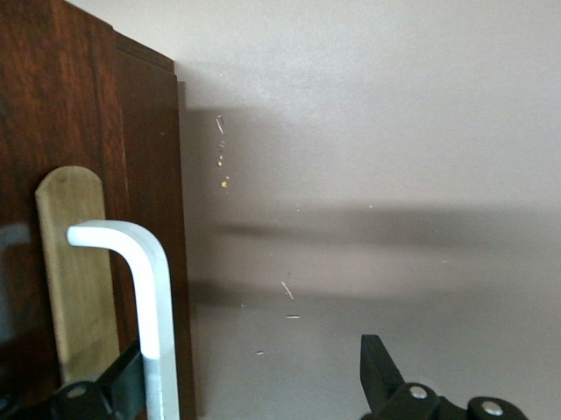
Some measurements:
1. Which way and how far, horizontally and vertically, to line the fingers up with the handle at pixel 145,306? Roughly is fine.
Left 0.04 m and up 0.03 m.
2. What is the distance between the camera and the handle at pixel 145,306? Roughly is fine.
0.12 m.
